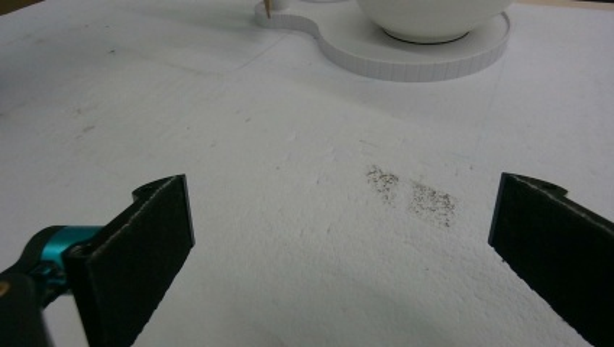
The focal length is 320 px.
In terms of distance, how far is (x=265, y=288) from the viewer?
14.0 centimetres

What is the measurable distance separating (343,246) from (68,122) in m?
0.245

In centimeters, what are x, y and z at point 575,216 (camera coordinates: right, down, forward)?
(5.7, 0.9, 6.6)

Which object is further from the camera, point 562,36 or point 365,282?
point 562,36

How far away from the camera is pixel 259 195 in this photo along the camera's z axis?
0.178 m

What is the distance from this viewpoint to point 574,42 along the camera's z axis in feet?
0.844

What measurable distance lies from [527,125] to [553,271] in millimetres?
157

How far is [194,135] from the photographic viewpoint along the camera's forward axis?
0.730ft

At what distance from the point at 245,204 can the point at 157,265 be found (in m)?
0.100

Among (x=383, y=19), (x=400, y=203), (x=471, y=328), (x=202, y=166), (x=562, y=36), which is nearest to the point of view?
(x=471, y=328)

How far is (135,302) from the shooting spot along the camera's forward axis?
6.6 cm

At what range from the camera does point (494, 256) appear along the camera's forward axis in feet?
0.457

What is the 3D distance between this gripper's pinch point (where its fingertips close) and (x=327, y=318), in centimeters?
5.6

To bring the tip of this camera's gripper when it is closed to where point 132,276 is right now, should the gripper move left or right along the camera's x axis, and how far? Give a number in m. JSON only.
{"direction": "left", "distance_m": 0.045}

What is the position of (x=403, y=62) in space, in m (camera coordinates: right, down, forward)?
(0.072, -0.083, 0.235)

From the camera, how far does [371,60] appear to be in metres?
0.244

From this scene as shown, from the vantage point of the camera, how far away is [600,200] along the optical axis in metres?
0.153

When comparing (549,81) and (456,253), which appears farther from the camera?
(549,81)

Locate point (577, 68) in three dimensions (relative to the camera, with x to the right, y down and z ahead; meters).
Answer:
(0.200, -0.077, 0.232)

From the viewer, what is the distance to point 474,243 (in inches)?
5.69

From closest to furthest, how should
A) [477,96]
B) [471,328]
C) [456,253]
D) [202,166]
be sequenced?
[471,328] < [456,253] < [202,166] < [477,96]

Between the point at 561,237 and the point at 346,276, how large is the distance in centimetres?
8.6

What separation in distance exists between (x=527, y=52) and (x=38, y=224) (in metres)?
0.366

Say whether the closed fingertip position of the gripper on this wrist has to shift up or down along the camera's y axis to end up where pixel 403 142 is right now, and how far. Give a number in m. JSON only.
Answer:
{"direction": "up", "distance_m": 0.026}

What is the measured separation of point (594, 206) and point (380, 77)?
15.5cm

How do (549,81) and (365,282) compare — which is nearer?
(365,282)

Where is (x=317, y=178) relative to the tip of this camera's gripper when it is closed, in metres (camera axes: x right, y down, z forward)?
(-0.002, -0.003, 0.070)
